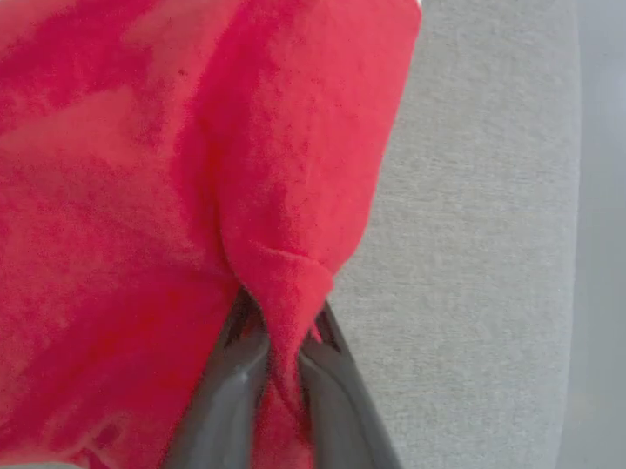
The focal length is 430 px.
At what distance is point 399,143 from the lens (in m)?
0.18

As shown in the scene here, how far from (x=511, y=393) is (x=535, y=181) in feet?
0.34

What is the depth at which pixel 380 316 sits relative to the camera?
0.18 m

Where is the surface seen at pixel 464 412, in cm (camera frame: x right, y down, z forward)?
(6.8, 8.1, 20.0)

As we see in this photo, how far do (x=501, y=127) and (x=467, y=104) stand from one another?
22 millimetres

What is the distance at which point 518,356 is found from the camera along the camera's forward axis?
0.21m

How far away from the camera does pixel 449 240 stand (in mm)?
194

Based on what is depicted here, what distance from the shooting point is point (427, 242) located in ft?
0.62

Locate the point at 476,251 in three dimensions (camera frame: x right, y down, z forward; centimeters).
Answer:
(7.2, 0.8, 20.0)

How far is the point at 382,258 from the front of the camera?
0.589 ft

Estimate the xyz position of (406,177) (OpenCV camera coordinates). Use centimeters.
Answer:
(3.9, -2.4, 18.6)

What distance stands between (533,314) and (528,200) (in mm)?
55

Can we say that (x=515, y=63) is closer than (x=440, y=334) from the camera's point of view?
No

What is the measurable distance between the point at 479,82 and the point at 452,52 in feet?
0.06

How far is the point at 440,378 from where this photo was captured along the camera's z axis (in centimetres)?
19.3

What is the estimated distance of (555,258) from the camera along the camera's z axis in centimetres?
22.6

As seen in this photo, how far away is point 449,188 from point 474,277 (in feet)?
0.14

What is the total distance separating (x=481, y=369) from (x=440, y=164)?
9.5 centimetres

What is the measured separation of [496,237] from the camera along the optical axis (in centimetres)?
20.6

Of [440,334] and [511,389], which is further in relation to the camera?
[511,389]

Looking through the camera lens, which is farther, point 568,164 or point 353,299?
point 568,164
